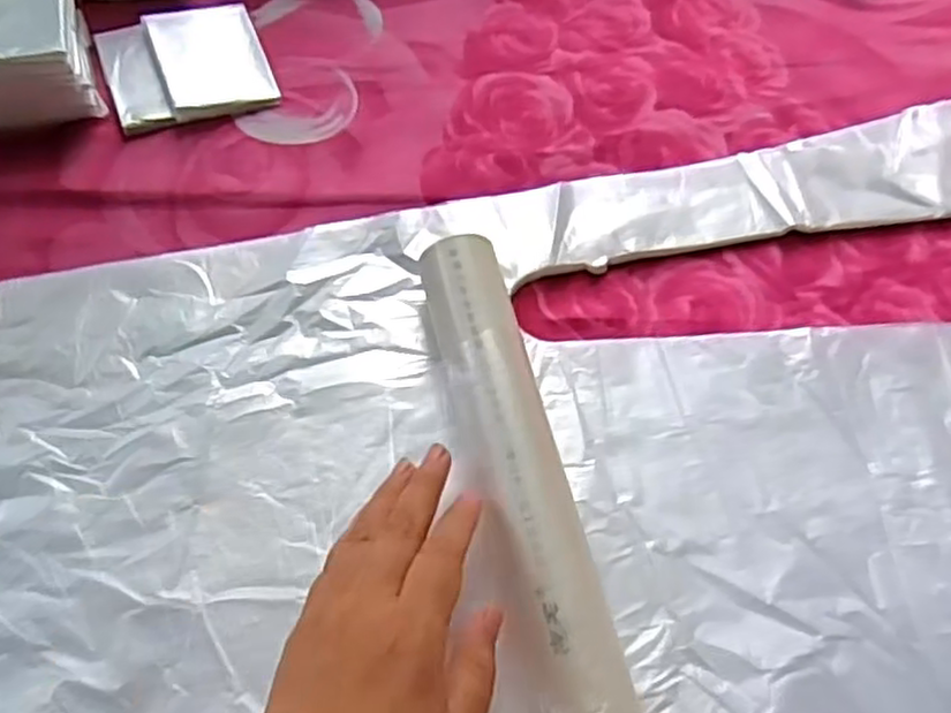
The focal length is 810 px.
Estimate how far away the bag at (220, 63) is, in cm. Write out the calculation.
Opposite edges: (196, 8), (232, 115)
Real size ≈ 6.8 cm
Apparent size = sqrt((232 - 196)^2 + (115 - 8)^2) = 113 px
Distance from the camera = focal length * real size / apparent size = 810 * 6.8 / 113 = 48.7 cm
